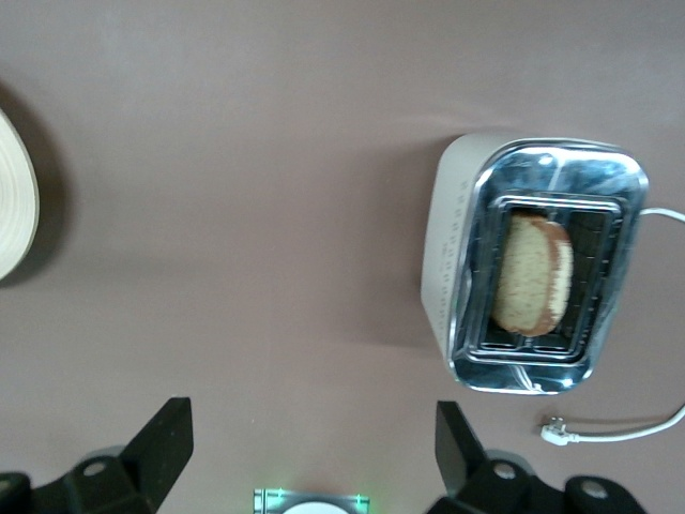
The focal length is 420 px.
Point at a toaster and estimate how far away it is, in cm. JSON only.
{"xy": [585, 186], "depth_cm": 34.6}
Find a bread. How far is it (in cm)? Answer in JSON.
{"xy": [531, 297], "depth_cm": 35.0}
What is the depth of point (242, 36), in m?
0.473
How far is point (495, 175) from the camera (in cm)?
34.4
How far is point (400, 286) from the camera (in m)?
0.571
